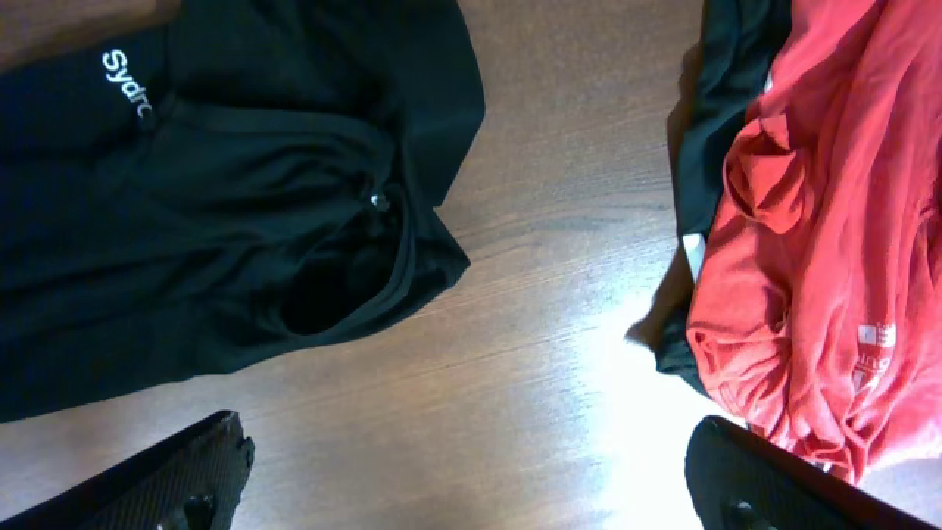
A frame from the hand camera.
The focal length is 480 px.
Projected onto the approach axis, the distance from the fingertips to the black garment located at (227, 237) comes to 0.198 meters.
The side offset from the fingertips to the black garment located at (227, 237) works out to 0.148 meters left.
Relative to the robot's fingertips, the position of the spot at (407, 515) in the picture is lower.
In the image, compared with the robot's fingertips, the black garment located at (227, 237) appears higher.
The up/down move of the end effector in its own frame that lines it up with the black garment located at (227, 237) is 0.035 meters down.
